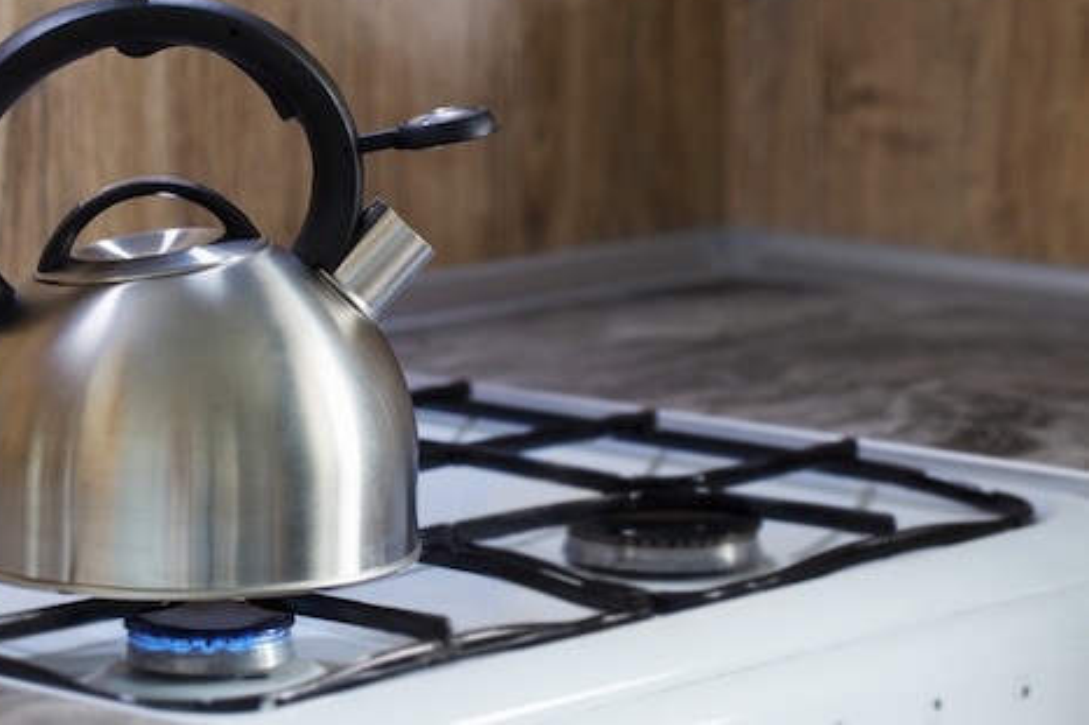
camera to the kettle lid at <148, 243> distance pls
165.5 centimeters.
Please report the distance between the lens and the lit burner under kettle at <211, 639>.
158.1 centimeters.
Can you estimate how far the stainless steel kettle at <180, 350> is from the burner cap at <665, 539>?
29.3 centimeters.
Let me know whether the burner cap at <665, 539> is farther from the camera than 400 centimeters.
No.
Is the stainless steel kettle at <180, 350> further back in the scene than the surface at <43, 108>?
No.
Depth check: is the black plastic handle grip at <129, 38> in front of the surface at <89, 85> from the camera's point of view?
Yes.
